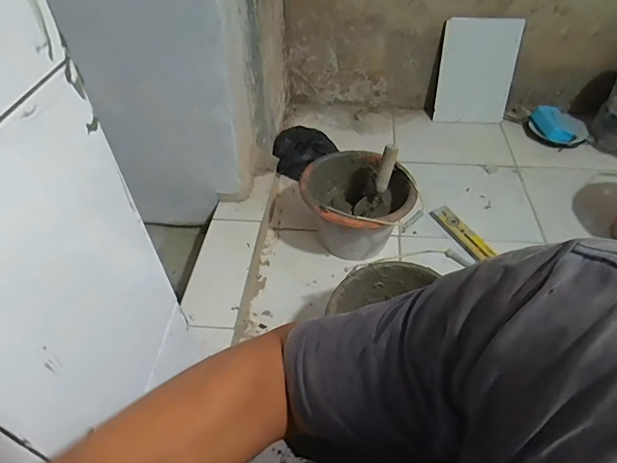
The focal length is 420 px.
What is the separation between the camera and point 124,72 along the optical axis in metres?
1.033

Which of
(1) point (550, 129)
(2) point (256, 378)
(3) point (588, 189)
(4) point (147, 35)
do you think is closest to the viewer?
(2) point (256, 378)

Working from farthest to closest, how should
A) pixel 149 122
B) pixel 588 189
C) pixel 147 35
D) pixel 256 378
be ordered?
1. pixel 588 189
2. pixel 149 122
3. pixel 147 35
4. pixel 256 378

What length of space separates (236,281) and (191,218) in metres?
0.355

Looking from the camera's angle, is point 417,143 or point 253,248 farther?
point 417,143

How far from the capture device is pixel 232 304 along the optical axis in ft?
3.318

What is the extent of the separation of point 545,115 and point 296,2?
3.202 feet

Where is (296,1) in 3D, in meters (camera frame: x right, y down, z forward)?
(-0.041, -0.767, 1.389)

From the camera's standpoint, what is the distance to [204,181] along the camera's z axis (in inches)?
48.49

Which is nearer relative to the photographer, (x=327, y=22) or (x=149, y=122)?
(x=149, y=122)

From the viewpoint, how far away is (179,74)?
1.030 metres

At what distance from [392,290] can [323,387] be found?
0.633 metres

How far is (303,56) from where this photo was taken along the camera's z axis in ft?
5.073

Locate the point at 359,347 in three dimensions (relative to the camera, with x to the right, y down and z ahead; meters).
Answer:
(0.034, 0.077, 0.276)

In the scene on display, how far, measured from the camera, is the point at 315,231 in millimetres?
1179

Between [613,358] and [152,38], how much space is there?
106.4cm

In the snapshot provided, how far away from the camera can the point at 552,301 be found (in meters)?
0.188

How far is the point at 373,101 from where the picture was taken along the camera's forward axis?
63.50 inches

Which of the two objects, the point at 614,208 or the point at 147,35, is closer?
the point at 147,35

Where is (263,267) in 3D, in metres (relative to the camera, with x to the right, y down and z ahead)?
(-0.119, 0.095, 1.110)

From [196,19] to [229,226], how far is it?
1.737 ft

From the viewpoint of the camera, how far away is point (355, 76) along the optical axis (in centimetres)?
156.0

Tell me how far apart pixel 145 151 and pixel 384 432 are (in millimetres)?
1086
